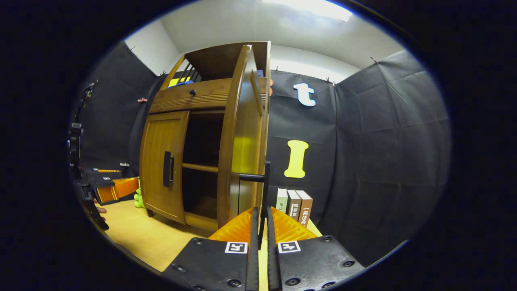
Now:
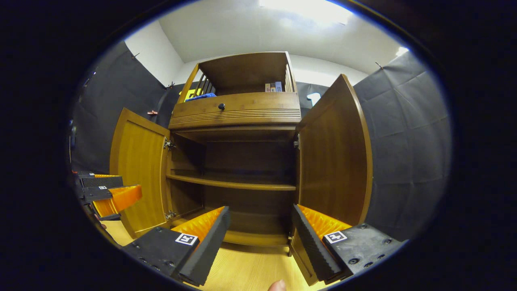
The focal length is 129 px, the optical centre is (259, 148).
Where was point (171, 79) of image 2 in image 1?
[163, 69]
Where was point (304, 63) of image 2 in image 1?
[299, 56]
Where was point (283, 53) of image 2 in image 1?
[265, 42]
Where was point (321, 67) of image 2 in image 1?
[317, 61]
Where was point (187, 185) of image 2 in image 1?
hidden
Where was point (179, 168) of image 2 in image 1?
hidden
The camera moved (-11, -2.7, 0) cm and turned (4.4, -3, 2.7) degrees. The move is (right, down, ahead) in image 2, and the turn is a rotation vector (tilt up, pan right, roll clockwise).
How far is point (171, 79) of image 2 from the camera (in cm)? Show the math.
In image 1: (163, 69)
Lens distortion: too large to triangulate
Depth by eye ≈ 144.5 cm
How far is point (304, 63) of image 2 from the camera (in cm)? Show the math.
In image 1: (299, 56)
Lens distortion: too large to triangulate
Depth by eye ≈ 162.8 cm
